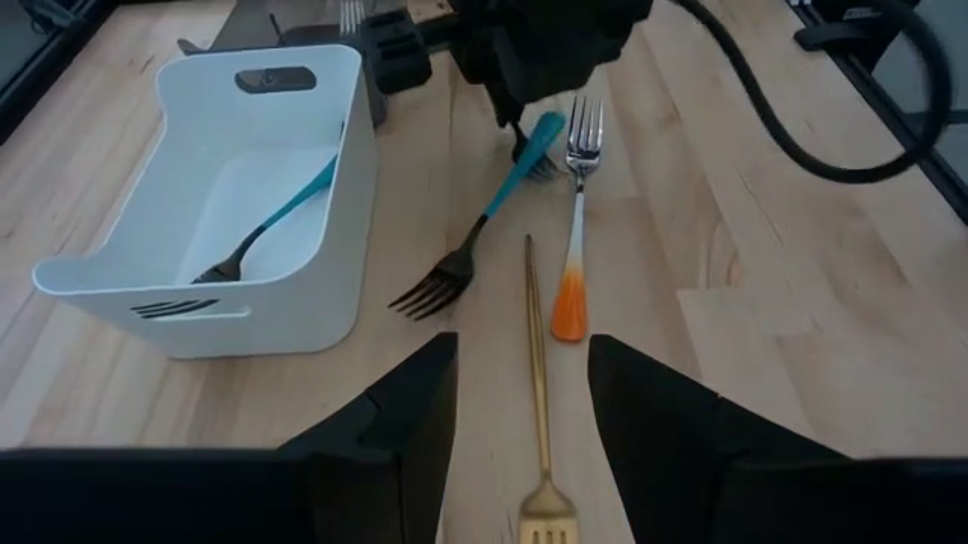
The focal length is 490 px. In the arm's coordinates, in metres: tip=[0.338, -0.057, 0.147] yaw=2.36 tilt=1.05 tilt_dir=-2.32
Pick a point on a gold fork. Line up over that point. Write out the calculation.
Gold fork: pixel (549, 516)
Where the gripper would land: (527, 530)
Error right in the picture ≈ 0.010 m
Error up in the picture ≈ 0.006 m
Picture right, in the arm's axes = (cos(yaw), sin(yaw)) = (cos(2.36), sin(2.36)) = (-0.710, 0.704)
Picture up, in the arm's axes = (-sin(yaw), cos(yaw)) = (-0.704, -0.710)
Move = error right × picture right + error up × picture up = 0.010 × (-0.710, 0.704) + 0.006 × (-0.704, -0.710) = (-0.011, 0.003) m
Goal = tip + move = (0.338, -0.057) + (-0.011, 0.003) = (0.327, -0.054) m
Distance to move = √((-0.011)² + 0.003²) = 0.011 m
Lined up to begin with (within 0.02 m)? 0.011 < 0.02, so yes
